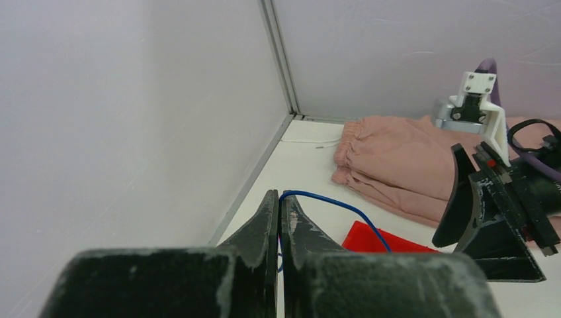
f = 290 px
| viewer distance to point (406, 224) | 544 mm. |
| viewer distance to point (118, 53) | 408 mm. |
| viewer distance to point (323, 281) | 31 mm. |
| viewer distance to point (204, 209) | 609 mm. |
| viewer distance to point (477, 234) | 245 mm. |
